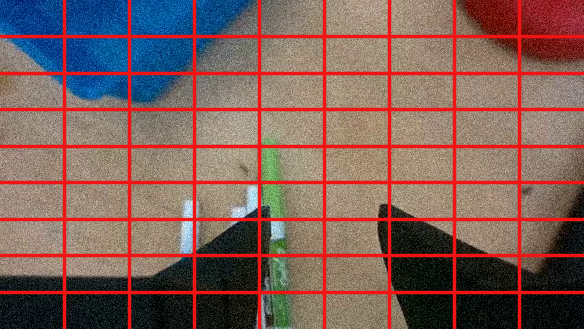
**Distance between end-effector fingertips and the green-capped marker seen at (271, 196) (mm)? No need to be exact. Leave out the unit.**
74

